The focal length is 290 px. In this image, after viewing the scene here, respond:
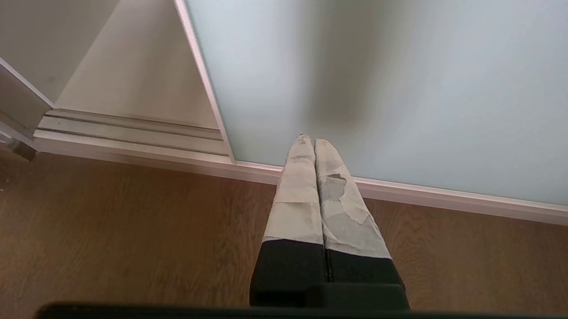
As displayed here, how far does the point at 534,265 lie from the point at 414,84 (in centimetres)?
67.7

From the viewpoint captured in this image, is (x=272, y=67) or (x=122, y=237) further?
(x=122, y=237)

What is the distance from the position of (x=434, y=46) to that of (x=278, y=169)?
0.47 m

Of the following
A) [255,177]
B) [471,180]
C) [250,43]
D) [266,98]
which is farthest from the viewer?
[255,177]

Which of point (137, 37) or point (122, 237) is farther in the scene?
point (137, 37)

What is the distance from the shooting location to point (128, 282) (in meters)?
0.67

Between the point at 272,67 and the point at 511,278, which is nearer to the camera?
the point at 272,67

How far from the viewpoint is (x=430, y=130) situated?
0.47 metres

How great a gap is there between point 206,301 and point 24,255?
45.4 centimetres

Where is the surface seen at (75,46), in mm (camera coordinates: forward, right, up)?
(819, -603, 321)

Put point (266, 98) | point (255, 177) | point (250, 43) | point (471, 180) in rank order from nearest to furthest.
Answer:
point (250, 43) → point (266, 98) → point (471, 180) → point (255, 177)

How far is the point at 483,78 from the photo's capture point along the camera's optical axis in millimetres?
362

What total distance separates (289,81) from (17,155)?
798 millimetres

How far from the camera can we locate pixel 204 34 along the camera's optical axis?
37.2 cm

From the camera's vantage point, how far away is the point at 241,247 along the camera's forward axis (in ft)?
2.33

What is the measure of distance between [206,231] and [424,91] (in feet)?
1.92

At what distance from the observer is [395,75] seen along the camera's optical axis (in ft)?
1.24

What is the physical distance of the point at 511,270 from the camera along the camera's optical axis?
0.71 meters

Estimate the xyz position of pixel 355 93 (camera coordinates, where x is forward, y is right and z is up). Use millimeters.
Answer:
(423, 104, 96)

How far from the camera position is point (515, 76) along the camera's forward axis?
0.35 metres

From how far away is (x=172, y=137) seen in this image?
75.4cm

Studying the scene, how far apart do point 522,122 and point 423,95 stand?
0.17 meters

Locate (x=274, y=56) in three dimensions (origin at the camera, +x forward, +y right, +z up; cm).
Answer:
(38.5, -1.4, 13.7)
